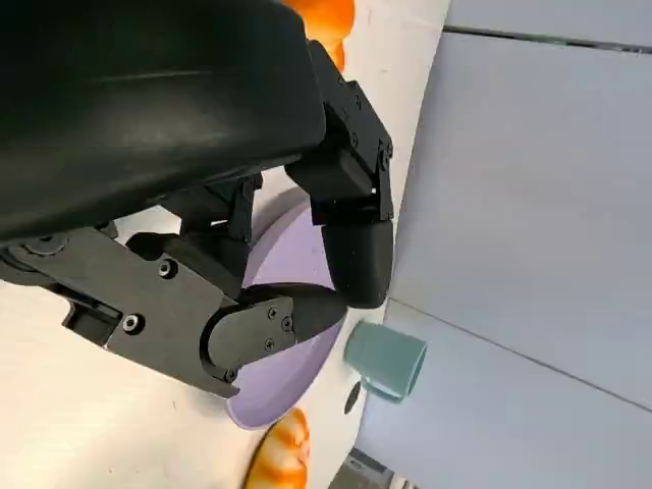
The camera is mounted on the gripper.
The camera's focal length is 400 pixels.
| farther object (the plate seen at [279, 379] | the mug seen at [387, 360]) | the mug |
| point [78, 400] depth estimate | 19.1 cm |
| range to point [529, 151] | 47.7 cm |
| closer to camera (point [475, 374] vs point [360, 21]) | point [360, 21] |
